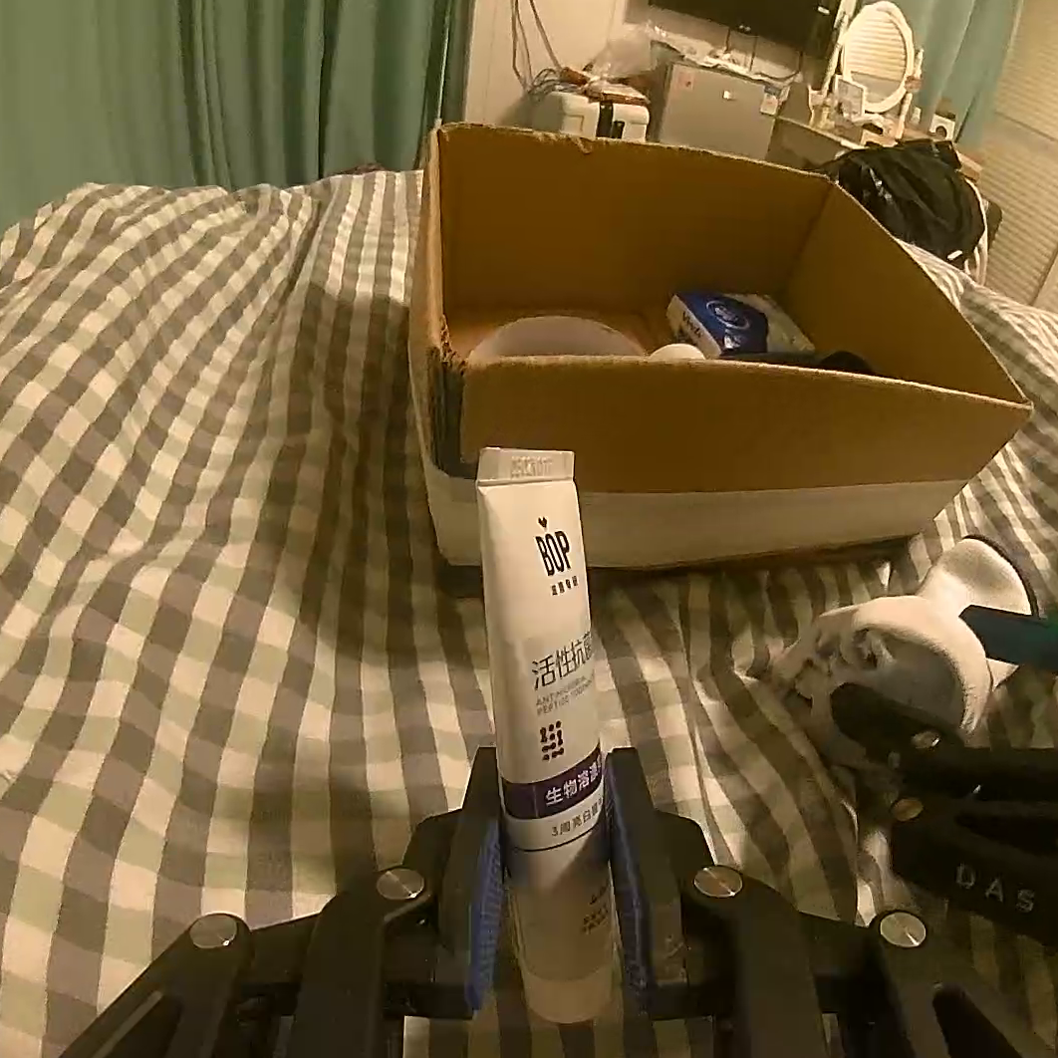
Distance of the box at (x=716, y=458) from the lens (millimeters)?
167

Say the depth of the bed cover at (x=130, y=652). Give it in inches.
4.9

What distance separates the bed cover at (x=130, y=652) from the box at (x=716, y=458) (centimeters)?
16.4

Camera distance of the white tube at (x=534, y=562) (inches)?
3.6

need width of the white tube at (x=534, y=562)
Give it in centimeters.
1.7

